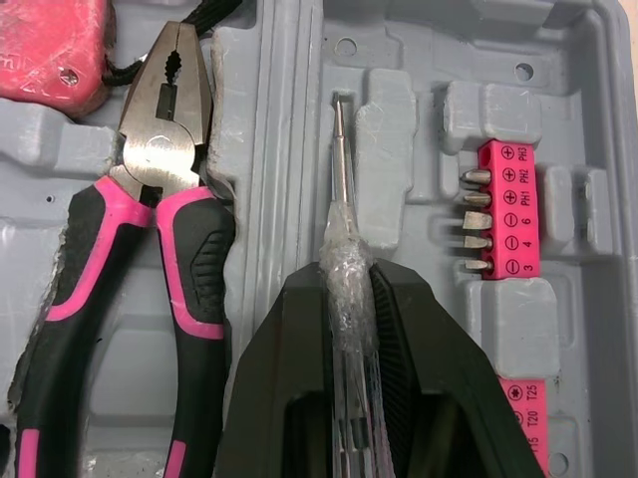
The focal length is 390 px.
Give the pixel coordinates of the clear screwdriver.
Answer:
[341,159]

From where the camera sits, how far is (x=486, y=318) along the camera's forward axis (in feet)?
0.399

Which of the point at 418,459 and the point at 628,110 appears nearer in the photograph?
the point at 418,459

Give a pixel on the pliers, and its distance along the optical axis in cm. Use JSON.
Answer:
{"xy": [159, 189], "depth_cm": 12.0}

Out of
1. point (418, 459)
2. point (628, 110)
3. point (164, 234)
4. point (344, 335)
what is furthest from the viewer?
point (628, 110)

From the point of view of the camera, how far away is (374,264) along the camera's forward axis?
0.099m

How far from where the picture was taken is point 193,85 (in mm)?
124

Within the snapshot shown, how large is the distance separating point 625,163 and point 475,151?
50 mm

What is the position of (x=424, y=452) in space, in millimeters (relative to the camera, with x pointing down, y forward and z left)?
(35, 64, -17)

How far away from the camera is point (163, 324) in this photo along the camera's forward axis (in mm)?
121

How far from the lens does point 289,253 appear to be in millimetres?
115

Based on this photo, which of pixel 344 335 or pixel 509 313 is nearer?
pixel 344 335

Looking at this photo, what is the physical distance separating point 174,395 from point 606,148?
0.532 ft

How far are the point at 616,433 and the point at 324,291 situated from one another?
115 mm

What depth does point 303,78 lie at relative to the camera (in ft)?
0.413

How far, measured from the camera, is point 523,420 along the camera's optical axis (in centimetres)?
11.8

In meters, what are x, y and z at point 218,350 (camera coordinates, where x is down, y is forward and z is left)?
(0.031, 0.112, 0.028)

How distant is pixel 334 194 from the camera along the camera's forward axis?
123 mm

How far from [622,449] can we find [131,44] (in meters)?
0.211
